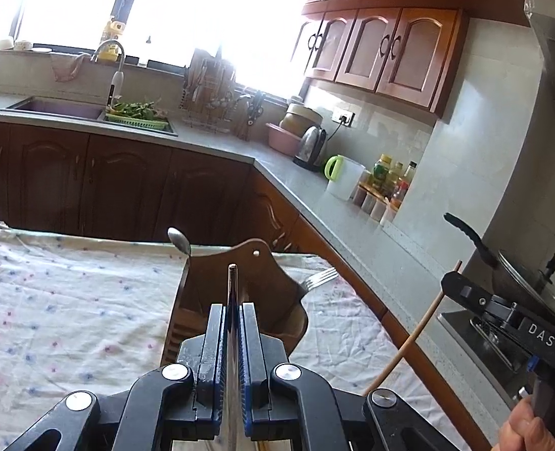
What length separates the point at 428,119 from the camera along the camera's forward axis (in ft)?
3.586

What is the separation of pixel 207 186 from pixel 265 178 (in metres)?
0.272

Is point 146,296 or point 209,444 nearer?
point 209,444

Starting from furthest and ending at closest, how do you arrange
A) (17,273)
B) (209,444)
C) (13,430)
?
(17,273) > (209,444) > (13,430)

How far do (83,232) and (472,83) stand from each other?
164.6cm

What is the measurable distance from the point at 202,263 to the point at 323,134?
1259 millimetres

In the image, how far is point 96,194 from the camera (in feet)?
3.765

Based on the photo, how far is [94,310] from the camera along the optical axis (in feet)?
1.224

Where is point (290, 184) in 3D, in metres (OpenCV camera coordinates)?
(0.050, -0.152, 1.164)

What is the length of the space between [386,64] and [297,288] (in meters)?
1.090

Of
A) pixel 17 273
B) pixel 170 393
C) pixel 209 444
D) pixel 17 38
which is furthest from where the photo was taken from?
pixel 17 38

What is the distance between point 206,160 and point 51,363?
3.637ft

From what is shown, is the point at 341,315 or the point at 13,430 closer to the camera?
the point at 13,430

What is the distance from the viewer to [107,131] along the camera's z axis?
104.3 centimetres

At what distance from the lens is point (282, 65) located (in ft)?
5.909

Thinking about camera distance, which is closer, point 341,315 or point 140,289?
point 140,289

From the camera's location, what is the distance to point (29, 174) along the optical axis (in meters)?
0.966

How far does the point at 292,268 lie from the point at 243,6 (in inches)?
69.68

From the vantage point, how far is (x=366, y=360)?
0.514m

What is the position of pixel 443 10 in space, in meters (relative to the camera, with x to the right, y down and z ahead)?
(0.642, -0.769, 0.819)

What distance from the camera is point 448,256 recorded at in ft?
2.836

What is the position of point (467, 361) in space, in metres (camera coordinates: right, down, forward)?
(0.413, 0.275, 0.523)

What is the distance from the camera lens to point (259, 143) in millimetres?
1772
